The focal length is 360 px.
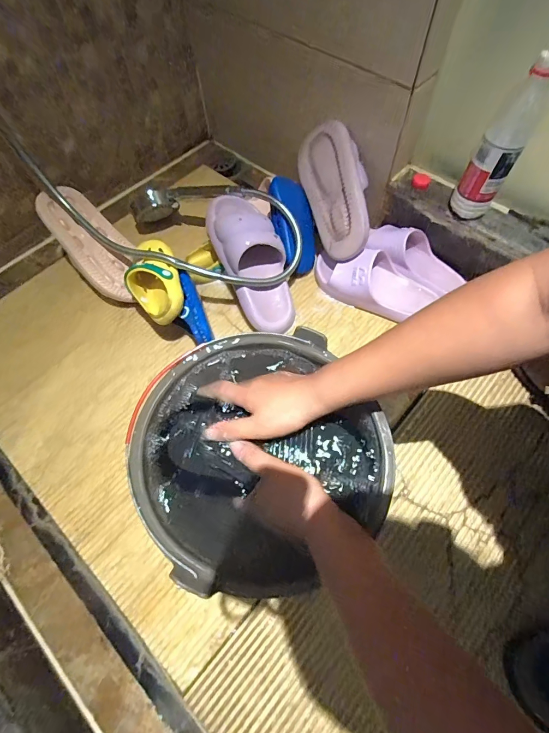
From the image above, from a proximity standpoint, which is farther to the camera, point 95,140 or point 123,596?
point 95,140

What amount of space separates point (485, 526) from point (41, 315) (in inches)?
31.81

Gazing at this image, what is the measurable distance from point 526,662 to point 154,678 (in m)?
0.42

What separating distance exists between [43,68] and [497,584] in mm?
1048

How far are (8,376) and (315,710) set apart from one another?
25.95 inches

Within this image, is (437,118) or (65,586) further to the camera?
(437,118)

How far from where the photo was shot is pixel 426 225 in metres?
0.68

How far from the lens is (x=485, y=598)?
44.1cm

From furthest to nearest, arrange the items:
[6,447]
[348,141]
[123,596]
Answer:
[348,141]
[6,447]
[123,596]

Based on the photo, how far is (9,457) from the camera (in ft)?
1.85

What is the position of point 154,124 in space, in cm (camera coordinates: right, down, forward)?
(-27.0, -54.1, 80.7)

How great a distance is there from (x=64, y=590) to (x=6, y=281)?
61.1 cm

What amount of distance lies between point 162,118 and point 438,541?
982 mm

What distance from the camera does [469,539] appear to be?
0.49 meters

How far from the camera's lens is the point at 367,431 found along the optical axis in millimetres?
403

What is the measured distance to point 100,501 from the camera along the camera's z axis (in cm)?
52.9

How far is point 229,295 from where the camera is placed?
697 millimetres

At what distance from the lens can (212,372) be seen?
446 millimetres

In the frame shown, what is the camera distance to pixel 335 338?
640 mm

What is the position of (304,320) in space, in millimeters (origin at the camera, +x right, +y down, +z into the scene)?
(54, -82, 651)

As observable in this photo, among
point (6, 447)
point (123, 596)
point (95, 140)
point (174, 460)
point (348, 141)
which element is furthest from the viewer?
point (95, 140)

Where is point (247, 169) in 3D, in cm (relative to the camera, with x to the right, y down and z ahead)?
(-6.8, -49.3, 90.1)

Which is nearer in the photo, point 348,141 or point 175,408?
point 175,408
